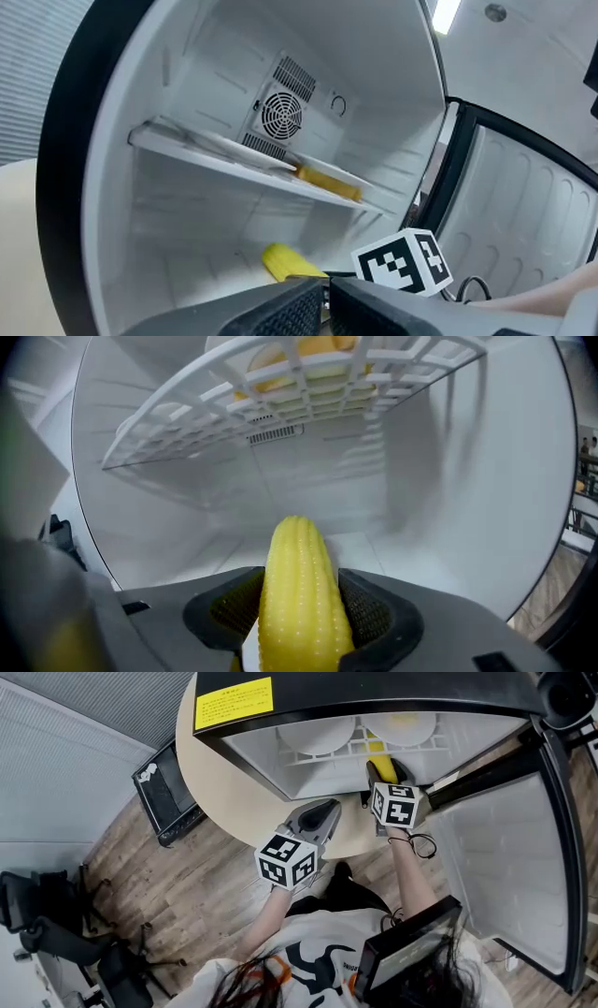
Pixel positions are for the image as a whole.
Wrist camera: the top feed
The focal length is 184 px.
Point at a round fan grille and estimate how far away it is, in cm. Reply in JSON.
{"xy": [284, 115], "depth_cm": 29.9}
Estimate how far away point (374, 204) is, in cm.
34.8
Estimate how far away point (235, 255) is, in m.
0.281
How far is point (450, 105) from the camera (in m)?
0.295
